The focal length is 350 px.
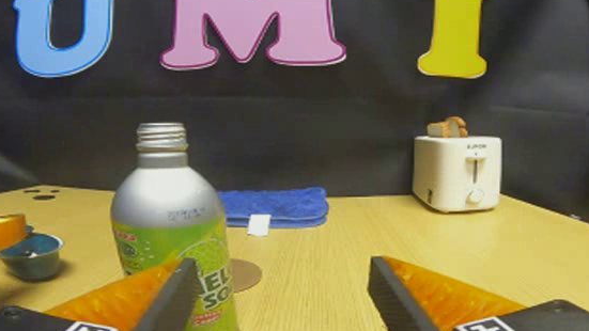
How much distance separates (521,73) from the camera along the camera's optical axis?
22.09 inches

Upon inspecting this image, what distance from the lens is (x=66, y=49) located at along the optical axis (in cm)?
56.5

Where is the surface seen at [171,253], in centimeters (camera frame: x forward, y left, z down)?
(15.1, 5.8, 4.9)

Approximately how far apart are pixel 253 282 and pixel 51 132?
0.647m

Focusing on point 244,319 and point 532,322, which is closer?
point 532,322

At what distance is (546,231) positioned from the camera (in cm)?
36.8

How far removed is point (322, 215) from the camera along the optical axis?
53.2 centimetres

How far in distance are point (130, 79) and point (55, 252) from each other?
46.6cm

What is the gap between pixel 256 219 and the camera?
0.503 m

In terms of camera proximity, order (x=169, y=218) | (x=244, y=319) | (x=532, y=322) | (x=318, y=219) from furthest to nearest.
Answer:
(x=318, y=219)
(x=244, y=319)
(x=169, y=218)
(x=532, y=322)

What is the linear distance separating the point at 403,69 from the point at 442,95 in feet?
0.317

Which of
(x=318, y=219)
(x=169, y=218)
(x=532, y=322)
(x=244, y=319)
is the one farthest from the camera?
(x=318, y=219)

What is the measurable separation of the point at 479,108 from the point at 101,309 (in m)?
0.687

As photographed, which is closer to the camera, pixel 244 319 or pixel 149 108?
pixel 244 319

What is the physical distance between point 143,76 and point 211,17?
188 millimetres

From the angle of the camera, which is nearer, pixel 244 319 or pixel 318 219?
pixel 244 319

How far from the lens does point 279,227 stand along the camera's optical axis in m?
0.501

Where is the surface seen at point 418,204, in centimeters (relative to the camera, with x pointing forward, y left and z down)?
(59.5, -22.8, 8.4)

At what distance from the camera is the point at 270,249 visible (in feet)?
1.356

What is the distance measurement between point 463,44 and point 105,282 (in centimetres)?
70.9

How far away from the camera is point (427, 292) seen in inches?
4.46

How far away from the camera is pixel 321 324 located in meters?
0.241

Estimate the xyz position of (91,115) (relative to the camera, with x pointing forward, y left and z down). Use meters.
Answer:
(0.630, 0.437, -0.114)
